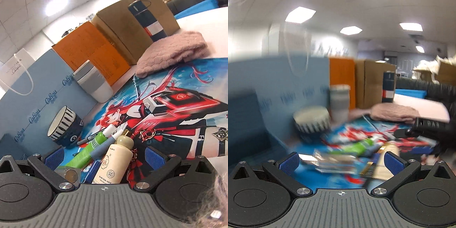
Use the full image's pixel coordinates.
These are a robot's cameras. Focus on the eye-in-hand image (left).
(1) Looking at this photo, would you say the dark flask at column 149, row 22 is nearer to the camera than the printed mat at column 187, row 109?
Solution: No.
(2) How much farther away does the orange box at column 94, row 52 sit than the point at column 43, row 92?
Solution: About 96 mm.
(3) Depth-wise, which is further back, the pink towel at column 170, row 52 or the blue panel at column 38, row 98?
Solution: The blue panel.
